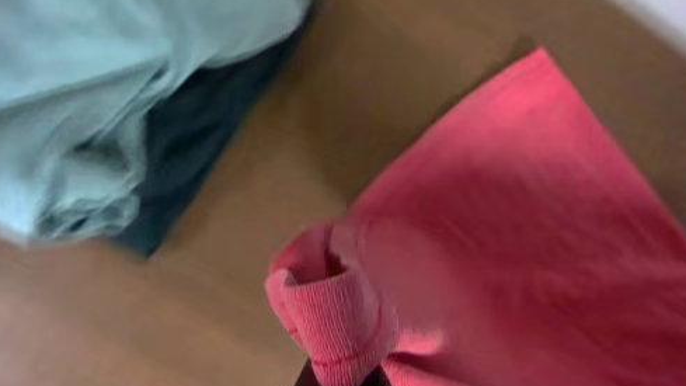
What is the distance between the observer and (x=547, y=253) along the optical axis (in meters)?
0.37

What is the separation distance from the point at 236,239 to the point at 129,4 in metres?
0.17

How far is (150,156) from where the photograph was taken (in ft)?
0.91

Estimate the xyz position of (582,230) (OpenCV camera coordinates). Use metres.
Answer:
(0.201, 0.032, 0.378)

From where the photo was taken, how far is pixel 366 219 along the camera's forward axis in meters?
0.36

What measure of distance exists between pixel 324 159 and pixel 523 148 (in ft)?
0.55

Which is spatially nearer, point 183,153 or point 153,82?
point 153,82

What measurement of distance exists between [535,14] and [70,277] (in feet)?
1.41

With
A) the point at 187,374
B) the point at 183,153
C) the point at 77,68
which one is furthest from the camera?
the point at 187,374

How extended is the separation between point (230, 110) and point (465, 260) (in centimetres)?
20.9

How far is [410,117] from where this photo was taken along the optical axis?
0.37 m

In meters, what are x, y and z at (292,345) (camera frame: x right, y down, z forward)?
(-0.038, 0.117, 0.346)

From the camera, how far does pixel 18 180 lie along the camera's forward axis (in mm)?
230

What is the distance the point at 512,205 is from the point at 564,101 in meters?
0.11

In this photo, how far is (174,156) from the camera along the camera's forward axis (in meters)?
0.30

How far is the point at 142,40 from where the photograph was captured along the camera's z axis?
26.5cm

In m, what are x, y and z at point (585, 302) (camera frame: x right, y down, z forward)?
(0.199, 0.090, 0.368)

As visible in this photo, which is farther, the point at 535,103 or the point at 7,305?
the point at 535,103

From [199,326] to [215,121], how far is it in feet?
0.49

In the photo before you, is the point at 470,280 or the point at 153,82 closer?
the point at 153,82

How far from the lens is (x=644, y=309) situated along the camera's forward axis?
377 millimetres

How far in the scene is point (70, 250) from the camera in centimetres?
32.7

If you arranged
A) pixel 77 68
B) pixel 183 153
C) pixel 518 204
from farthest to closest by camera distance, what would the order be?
1. pixel 518 204
2. pixel 183 153
3. pixel 77 68
